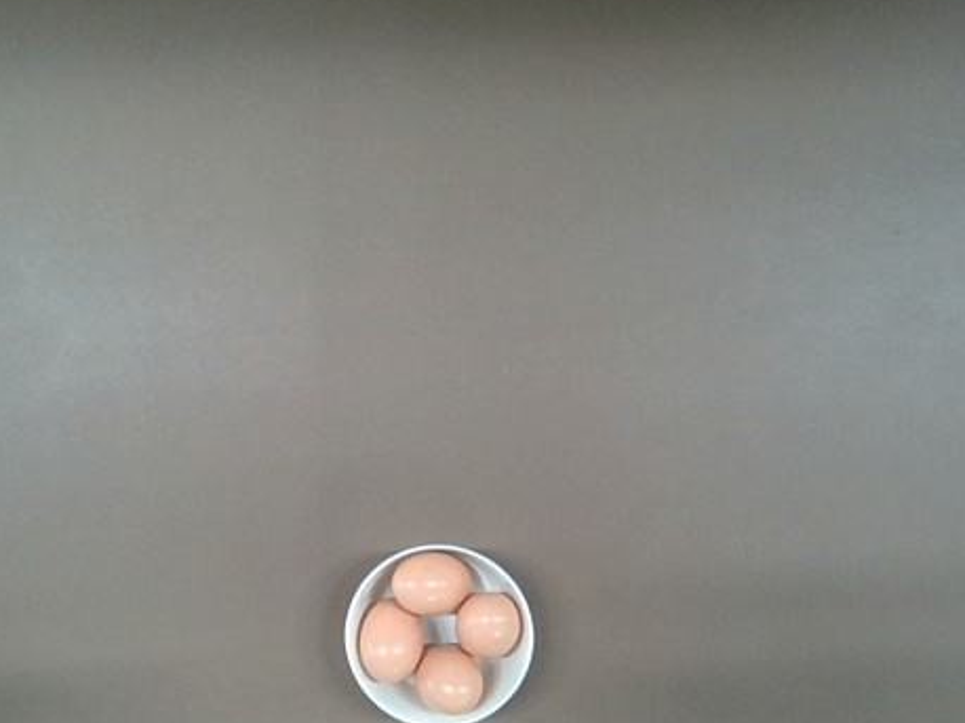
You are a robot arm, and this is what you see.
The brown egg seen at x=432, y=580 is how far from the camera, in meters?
0.515 meters
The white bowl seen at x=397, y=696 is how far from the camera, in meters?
0.528 meters
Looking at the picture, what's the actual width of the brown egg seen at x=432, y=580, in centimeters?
5.0 centimeters
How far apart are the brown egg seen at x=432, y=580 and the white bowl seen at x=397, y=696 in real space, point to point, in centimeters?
8.1 centimeters
